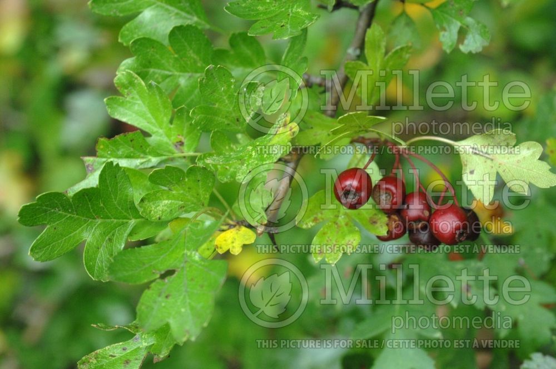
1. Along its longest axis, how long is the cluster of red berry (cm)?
The longest side of the cluster of red berry is approximately 4.2 cm.
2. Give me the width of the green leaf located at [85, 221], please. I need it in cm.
Side to side, the width of the green leaf located at [85, 221] is about 2.9 cm.
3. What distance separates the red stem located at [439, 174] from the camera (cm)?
Along the camera's viewing axis, the red stem located at [439, 174] is 22.6 cm out.
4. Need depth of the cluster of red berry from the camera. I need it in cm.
The cluster of red berry has a depth from the camera of 22.3 cm.
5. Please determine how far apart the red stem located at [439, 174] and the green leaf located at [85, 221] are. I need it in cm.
The red stem located at [439, 174] and the green leaf located at [85, 221] sit about 9.9 cm from each other.
